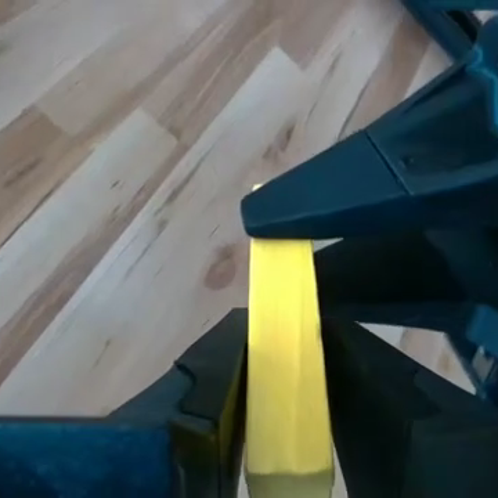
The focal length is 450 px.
> How much should the claw move across and up or down to aim at the long yellow block at pixel (289, 448)? No need to be exact. Don't use digits.
three millimetres left, two millimetres down
> What depth would a depth sensor at the camera report for the long yellow block at pixel (289, 448)? No need to be exact. Don't use digits.
seventy-six millimetres
